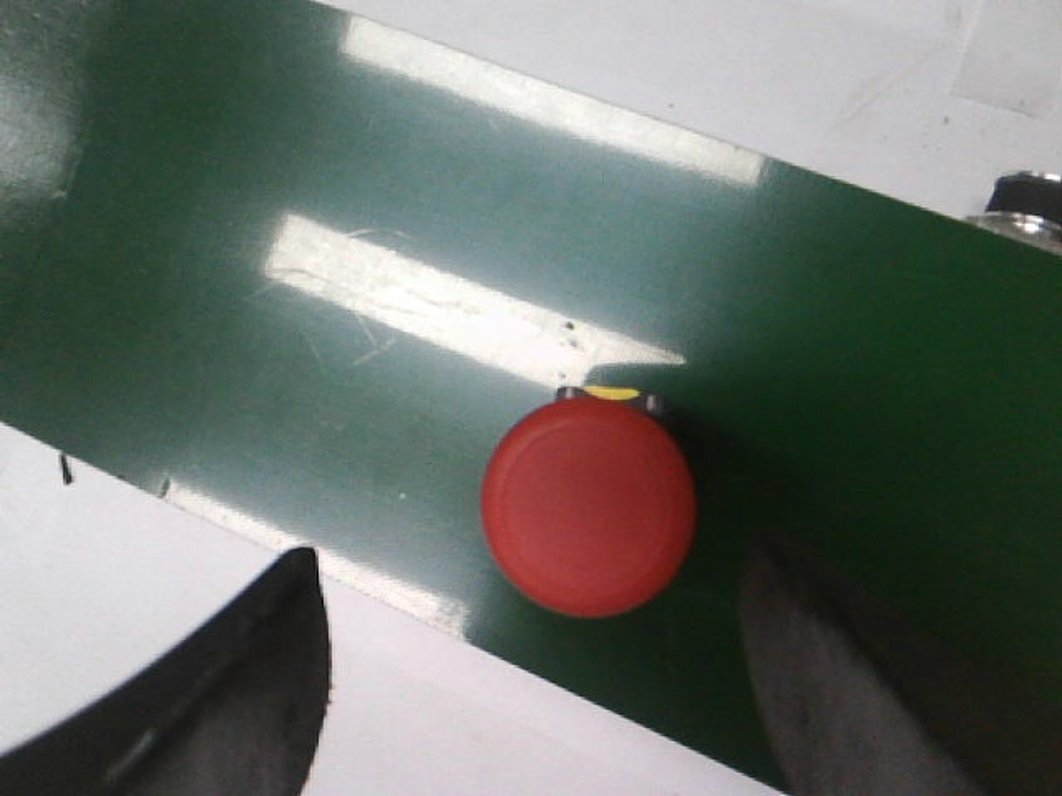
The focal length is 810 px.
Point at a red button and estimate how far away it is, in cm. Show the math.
Pixel: (588, 506)
Edge pixels: (588, 398), (588, 616)
Apparent span = 616 - 398 = 218 px
Physical span ≈ 4.0 cm
Depth = focal length · physical span / apparent span = 810 · 4.0 / 218 = 14.9 cm
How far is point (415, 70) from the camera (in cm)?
22.9
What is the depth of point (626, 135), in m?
0.219
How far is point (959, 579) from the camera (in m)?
0.202
